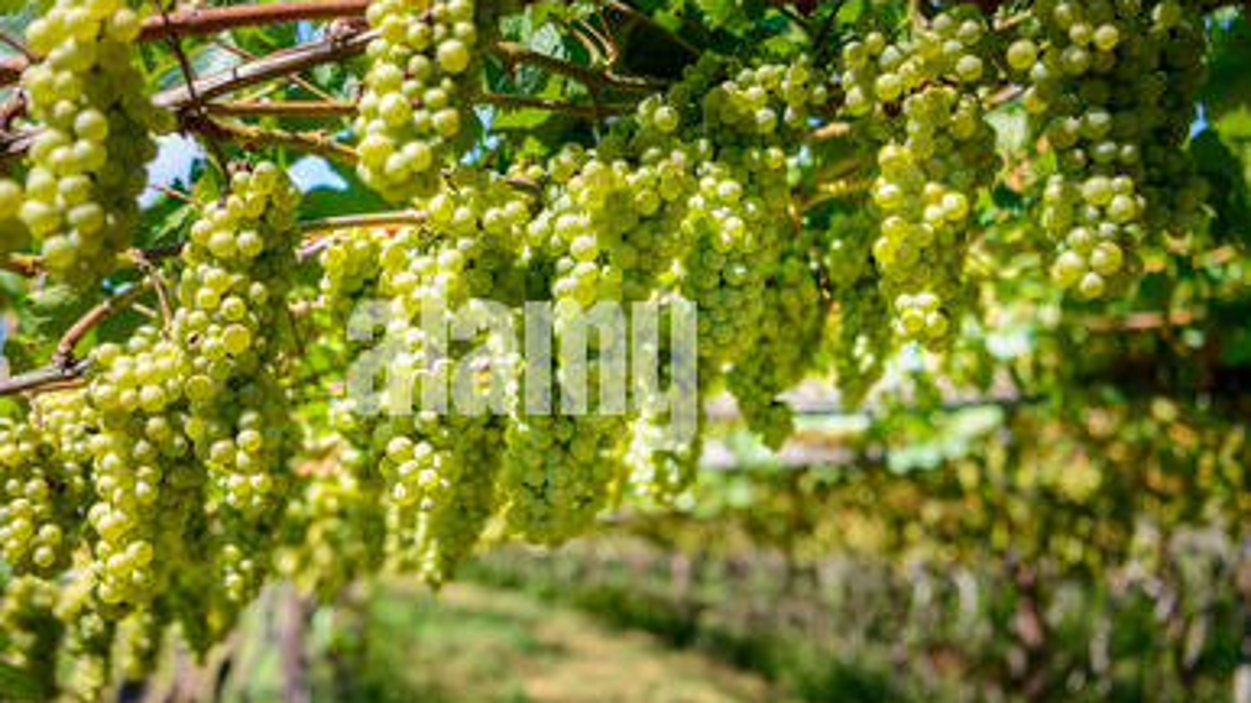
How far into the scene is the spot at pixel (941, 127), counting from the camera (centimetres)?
68.4 centimetres
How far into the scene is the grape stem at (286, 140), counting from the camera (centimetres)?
79.9 centimetres
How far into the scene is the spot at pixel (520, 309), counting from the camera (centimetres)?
71.8 centimetres
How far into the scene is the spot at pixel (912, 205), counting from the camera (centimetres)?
68.5 centimetres
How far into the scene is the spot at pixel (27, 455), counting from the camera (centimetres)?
82.3 centimetres
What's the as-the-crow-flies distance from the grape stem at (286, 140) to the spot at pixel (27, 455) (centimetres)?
22.6 centimetres
